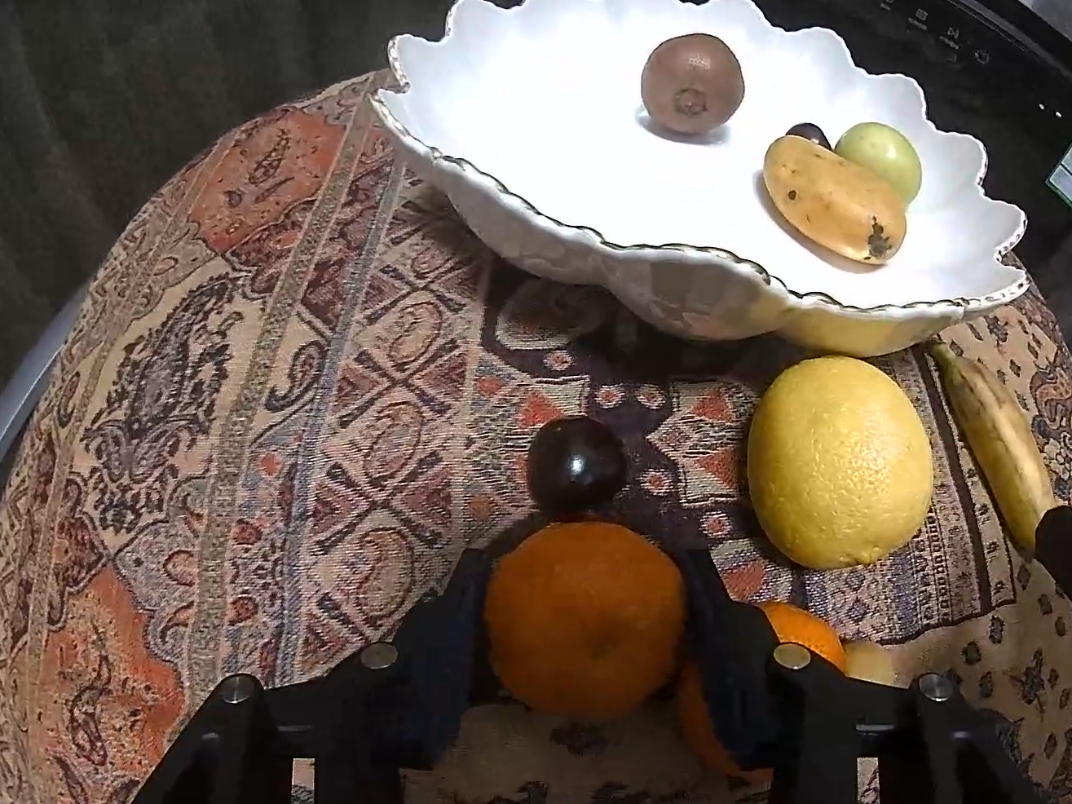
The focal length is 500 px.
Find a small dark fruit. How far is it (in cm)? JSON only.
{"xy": [579, 457], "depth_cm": 13.2}
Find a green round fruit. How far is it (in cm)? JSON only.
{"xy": [877, 147], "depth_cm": 17.9}
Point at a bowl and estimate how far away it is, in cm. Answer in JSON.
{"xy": [519, 111], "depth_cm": 21.4}
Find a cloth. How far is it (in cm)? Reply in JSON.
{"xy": [302, 386], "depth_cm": 15.5}
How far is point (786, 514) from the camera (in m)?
0.12
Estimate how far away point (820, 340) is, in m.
0.13
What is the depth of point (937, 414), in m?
0.17
